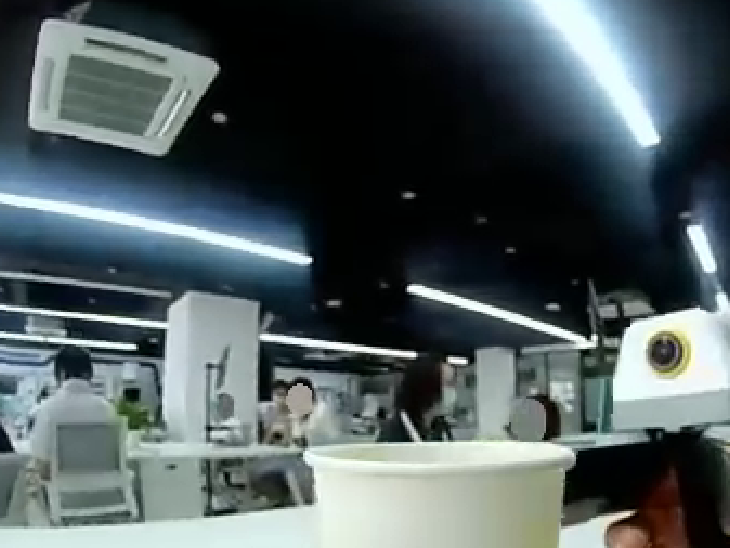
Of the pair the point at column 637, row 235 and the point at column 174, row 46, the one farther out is the point at column 637, row 235.
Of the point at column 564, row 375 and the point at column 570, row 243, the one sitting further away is the point at column 564, row 375.
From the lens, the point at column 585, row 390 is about 510 cm away.
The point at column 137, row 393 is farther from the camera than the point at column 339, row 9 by 395 cm.
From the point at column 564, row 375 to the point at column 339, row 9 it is 500 cm.
